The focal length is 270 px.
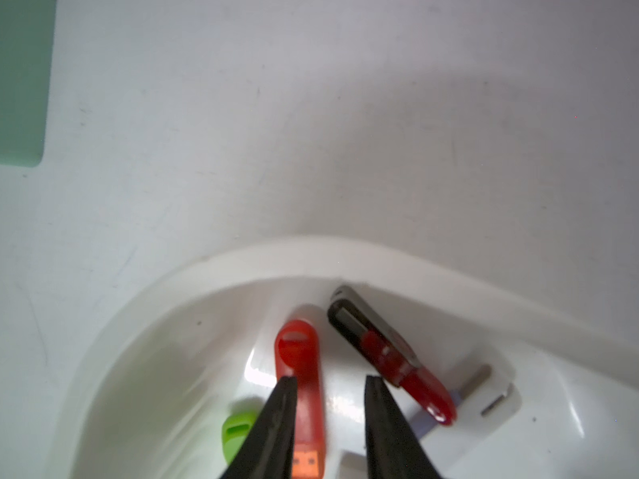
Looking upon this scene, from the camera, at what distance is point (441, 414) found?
9.8 cm

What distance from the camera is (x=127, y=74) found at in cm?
10.3

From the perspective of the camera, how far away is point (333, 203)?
10.3 cm

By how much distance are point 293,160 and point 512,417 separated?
0.129 meters

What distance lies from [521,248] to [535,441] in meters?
0.075

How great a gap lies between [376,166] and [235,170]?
0.054m

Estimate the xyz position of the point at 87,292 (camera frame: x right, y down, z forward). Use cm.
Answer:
(-9.9, 2.1, 11.6)

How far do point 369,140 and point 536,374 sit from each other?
10.7 centimetres

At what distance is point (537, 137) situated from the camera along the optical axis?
0.093 meters

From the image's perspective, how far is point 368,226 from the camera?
10.3 cm

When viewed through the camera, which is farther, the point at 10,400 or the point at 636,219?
the point at 10,400

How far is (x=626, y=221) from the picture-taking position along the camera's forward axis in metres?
0.094

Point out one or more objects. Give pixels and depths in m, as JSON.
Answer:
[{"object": "red-and-black drive", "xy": [387, 353], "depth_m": 0.096}, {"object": "orange USB drive", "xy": [299, 357], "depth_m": 0.104}, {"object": "green drive", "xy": [236, 431], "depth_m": 0.112}]

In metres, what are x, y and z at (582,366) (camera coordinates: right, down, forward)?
(0.102, 0.046, 0.102)

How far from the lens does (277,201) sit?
0.104 metres

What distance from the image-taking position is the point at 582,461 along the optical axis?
107 mm

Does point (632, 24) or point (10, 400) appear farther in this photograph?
point (10, 400)
